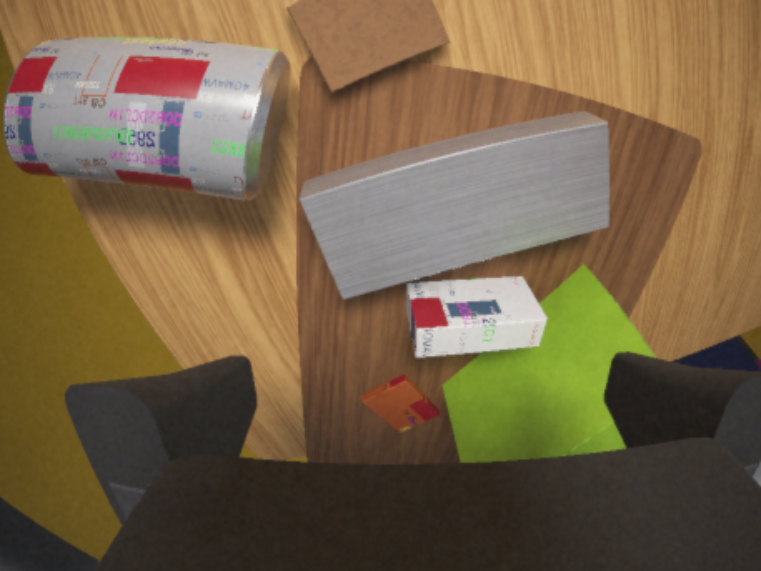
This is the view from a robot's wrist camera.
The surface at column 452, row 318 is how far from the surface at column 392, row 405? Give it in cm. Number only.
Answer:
11.8
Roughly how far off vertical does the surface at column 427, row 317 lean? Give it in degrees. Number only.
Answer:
0
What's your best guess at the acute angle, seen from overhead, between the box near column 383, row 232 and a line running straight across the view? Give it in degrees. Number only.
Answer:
16
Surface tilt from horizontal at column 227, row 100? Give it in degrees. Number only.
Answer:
27
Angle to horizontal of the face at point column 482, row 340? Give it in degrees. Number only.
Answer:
0
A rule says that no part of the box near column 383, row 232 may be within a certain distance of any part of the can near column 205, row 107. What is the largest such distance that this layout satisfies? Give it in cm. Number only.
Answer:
1.8
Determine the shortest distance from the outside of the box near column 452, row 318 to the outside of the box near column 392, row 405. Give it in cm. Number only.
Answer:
6.1
